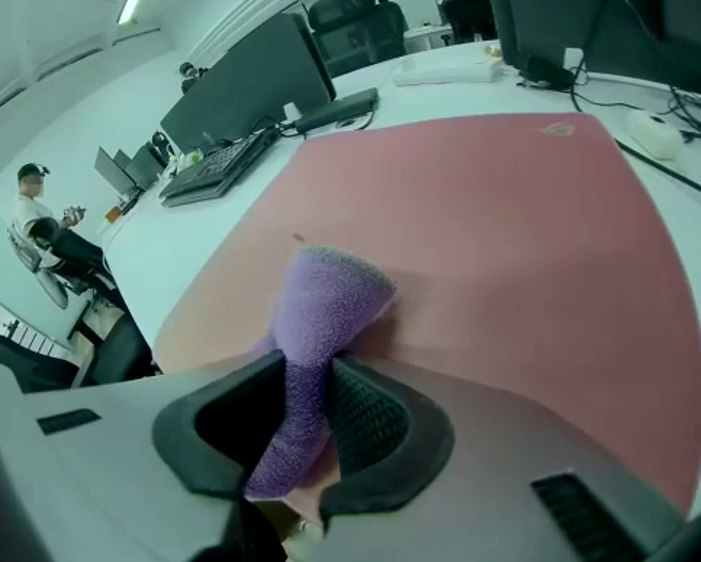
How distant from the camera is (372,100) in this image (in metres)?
0.33

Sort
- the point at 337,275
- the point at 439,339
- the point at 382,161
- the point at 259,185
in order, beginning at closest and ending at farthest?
1. the point at 337,275
2. the point at 439,339
3. the point at 382,161
4. the point at 259,185

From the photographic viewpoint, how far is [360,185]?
22.3cm

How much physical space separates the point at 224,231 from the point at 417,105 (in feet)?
1.24

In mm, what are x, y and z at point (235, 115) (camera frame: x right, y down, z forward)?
(-335, -498, 488)

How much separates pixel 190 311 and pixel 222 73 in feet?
2.08

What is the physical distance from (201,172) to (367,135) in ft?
1.30

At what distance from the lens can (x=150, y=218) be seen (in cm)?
52.0

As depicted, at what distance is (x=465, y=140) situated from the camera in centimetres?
20.7

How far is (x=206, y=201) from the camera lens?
381mm

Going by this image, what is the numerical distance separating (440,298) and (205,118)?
86.3cm

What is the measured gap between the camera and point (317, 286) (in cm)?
10.1

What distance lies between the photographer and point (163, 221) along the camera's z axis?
43.3 cm

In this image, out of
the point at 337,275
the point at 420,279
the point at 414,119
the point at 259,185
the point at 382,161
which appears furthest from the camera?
the point at 259,185

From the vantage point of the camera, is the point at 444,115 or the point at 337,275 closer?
the point at 337,275

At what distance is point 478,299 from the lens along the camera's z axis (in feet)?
0.42

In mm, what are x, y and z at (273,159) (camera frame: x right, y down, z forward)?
(-149, -242, 376)

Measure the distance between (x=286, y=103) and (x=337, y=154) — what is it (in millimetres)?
339

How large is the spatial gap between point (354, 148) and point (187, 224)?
343 millimetres

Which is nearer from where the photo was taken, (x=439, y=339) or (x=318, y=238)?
(x=439, y=339)

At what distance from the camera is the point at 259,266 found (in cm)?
20.3

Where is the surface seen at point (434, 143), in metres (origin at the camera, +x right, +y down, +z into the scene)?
(0.103, -0.154, 0.221)

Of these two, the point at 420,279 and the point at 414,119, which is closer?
the point at 420,279
